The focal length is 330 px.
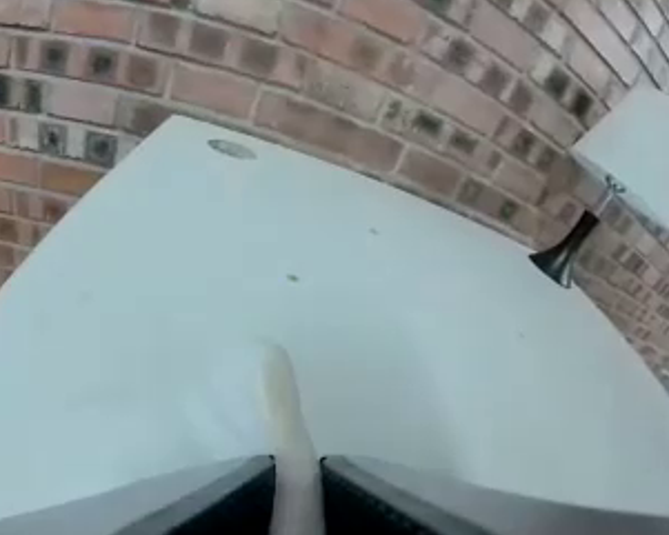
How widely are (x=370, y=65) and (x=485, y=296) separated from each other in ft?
1.141

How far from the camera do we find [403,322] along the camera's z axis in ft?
0.777

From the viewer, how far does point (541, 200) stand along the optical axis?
636mm

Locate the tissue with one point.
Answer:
[283,431]

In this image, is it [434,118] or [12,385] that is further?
[434,118]

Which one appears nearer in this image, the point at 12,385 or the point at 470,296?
the point at 12,385

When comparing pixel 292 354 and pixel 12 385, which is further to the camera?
pixel 292 354

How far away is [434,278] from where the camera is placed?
1.060ft

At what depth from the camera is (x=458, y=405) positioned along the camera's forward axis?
192 mm

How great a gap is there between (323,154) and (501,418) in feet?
1.417

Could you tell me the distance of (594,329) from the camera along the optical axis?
464 mm

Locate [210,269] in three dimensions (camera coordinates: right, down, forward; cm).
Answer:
(-7.5, 0.1, 19.3)

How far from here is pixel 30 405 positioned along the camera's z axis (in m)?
0.086

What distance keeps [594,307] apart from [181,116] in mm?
797

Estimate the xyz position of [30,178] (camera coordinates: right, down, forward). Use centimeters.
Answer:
(-49.3, -15.7, 41.4)

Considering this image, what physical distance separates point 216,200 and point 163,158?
0.284 feet

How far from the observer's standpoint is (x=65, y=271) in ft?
0.458

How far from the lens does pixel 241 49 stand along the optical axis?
39.9cm
